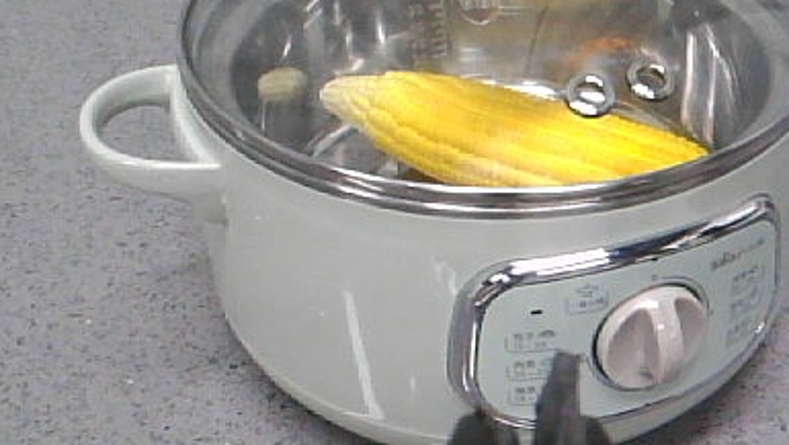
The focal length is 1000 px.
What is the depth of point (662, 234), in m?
0.31
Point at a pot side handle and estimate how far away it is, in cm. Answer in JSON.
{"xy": [148, 87], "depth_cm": 36.7}
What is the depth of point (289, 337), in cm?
34.9
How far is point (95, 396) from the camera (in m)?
0.41
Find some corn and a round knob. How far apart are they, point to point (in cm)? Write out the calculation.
Corn: at (470, 132), depth ≈ 40.4 cm
Round knob: at (648, 341), depth ≈ 31.5 cm
Gap across the image ≈ 9.9 cm
Depth gap = 40.4 - 31.5 = 8.9 cm
Total distance = sqrt(gap across the image^2 + depth gap^2) = sqrt(9.9^2 + 8.9^2) = 13.3 cm
